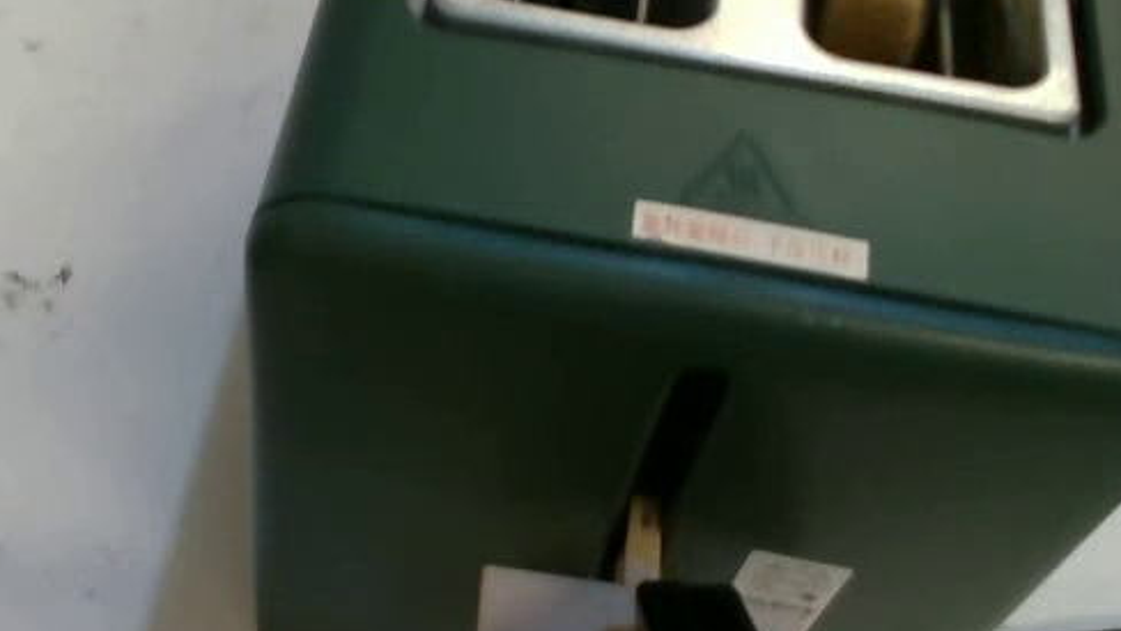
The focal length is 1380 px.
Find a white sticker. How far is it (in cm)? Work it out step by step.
Pixel: (694, 228)
Edges: (635, 217), (869, 263)
Apparent span = √((869 − 635)² + (263 − 217)²) = 238 px
True span ≈ 3.1 cm
Depth = focal length × true span / apparent span = 1380 × 3.1 / 238 = 18.0 cm
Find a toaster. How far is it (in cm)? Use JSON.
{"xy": [596, 214], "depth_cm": 18.0}
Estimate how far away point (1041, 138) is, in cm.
19.4
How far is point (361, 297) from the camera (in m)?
0.183
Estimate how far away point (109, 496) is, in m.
0.340
